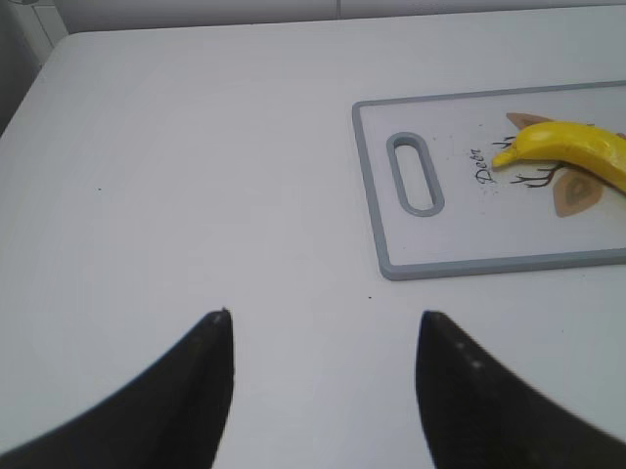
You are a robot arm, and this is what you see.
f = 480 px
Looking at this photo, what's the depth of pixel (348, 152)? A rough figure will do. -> Approx. 19 in.
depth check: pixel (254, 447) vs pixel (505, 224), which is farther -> Pixel (505, 224).
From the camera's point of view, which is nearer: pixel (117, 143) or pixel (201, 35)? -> Pixel (117, 143).
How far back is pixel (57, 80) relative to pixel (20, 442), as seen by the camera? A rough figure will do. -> Approx. 11 in.
